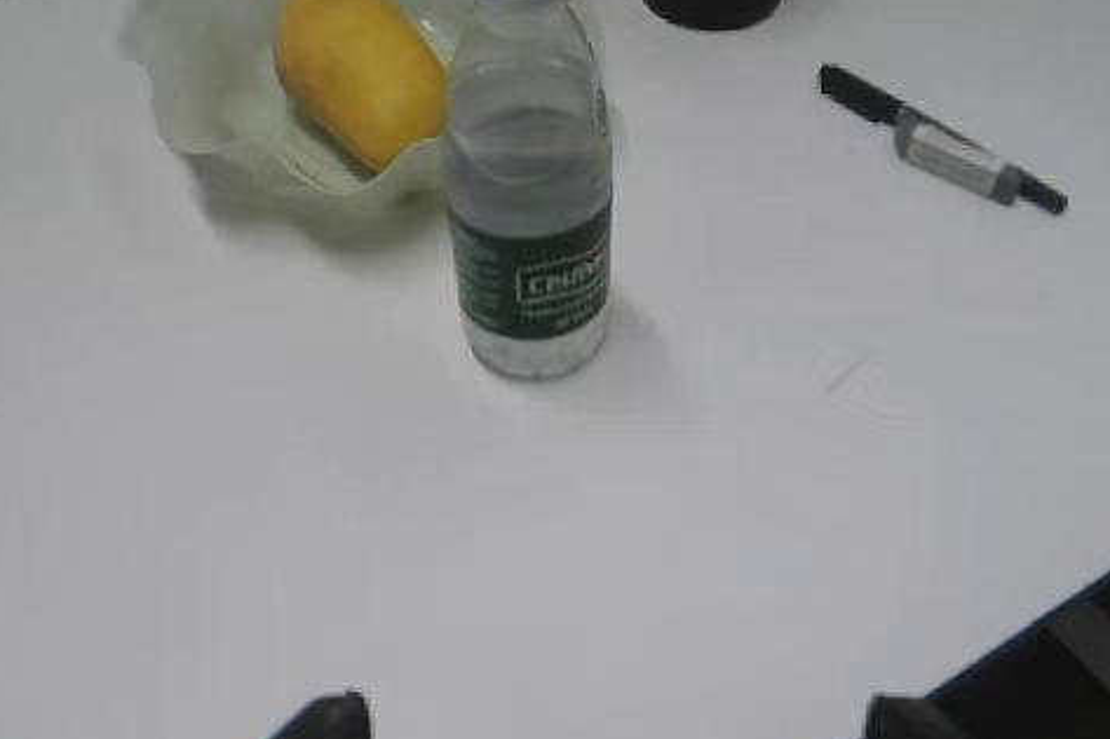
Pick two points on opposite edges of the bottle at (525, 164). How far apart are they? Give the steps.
True size ≈ 5.7 cm
Edges: (447, 164), (611, 164)
Size in the image = 611 − 447 = 164 px
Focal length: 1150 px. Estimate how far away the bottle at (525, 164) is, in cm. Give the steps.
Distance from the camera = focal length × true size ÷ size in the image = 1150 × 5.7 ÷ 164 = 40.0 cm
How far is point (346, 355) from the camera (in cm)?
47.2
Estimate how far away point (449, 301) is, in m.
0.491
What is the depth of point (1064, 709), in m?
1.220
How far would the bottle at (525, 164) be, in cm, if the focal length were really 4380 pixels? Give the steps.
Distance from the camera = focal length × true size ÷ size in the image = 4380 × 5.7 ÷ 164 = 152.2 cm
